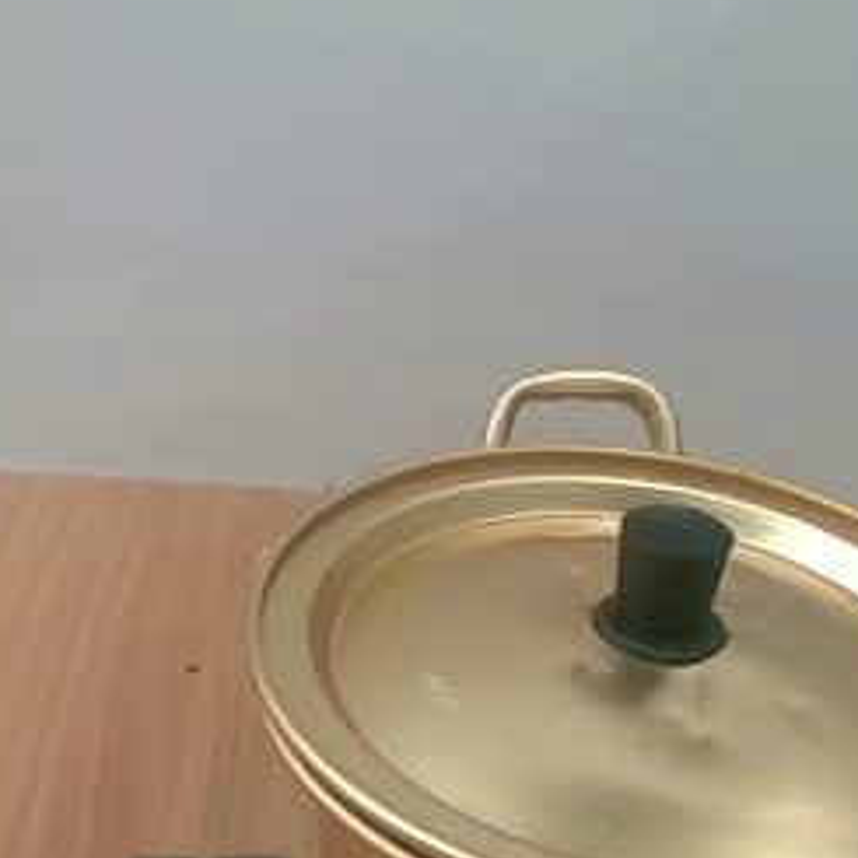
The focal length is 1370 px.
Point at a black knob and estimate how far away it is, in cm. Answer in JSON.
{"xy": [663, 579], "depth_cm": 27.1}
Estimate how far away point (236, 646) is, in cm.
40.9
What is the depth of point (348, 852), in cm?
26.6
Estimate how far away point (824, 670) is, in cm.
28.2
